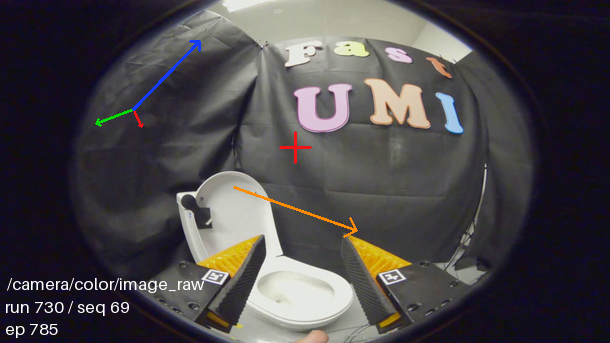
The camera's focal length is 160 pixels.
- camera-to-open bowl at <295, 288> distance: 39.8 centimeters
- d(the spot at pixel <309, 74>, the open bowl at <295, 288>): 115.8 centimeters
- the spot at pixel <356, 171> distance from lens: 68.0 centimeters
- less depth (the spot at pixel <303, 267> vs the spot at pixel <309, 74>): the spot at pixel <303, 267>
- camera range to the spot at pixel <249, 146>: 83.1 centimeters
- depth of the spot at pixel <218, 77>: 59.5 centimeters
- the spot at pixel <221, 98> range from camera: 64.4 centimeters
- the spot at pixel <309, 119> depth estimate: 73.6 centimeters
